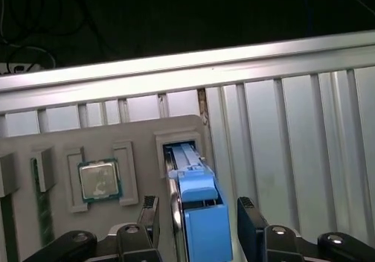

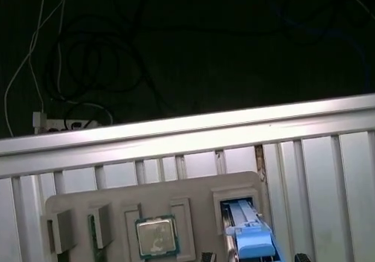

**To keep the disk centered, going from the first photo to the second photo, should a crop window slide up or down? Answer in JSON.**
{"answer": "down"}

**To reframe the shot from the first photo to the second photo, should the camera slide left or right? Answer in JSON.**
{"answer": "left"}

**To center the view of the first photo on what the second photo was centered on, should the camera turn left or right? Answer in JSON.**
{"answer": "left"}

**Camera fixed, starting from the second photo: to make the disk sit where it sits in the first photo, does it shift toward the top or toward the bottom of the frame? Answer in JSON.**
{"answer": "toward the top"}

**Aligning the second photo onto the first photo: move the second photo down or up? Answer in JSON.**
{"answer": "up"}

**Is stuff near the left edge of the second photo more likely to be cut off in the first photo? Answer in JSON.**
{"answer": "yes"}

